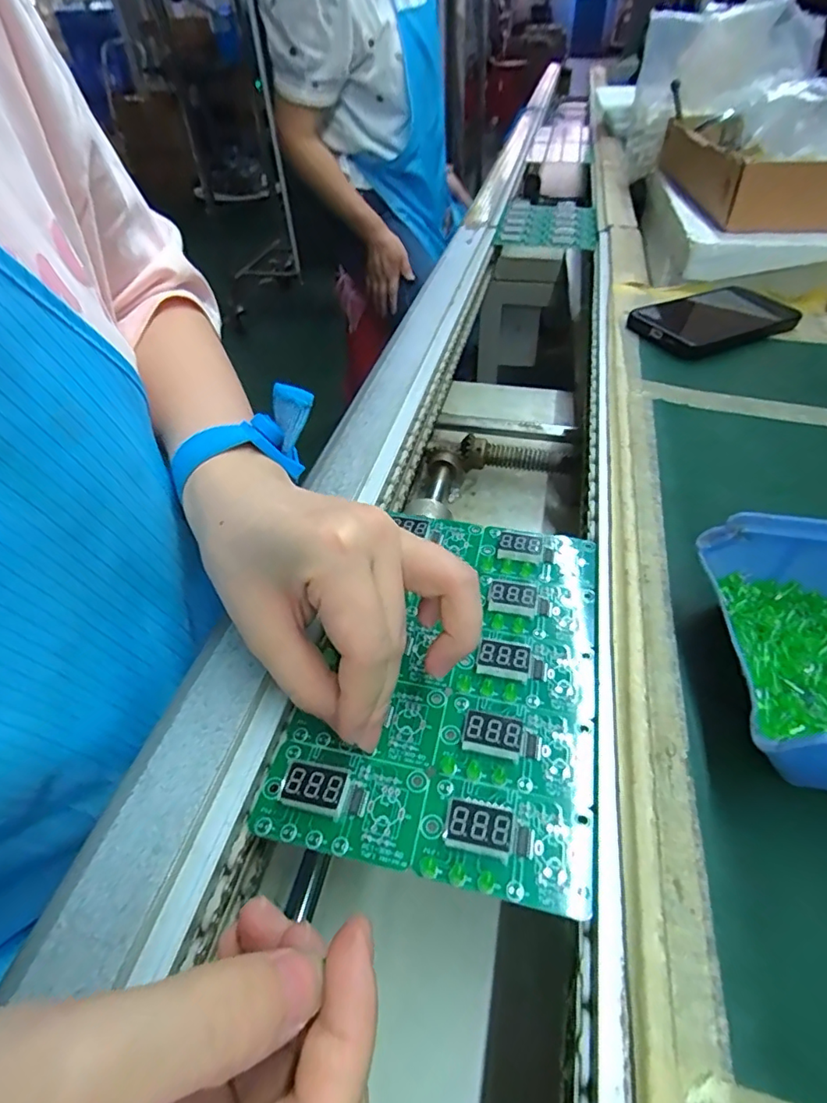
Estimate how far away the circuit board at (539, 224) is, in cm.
77.4
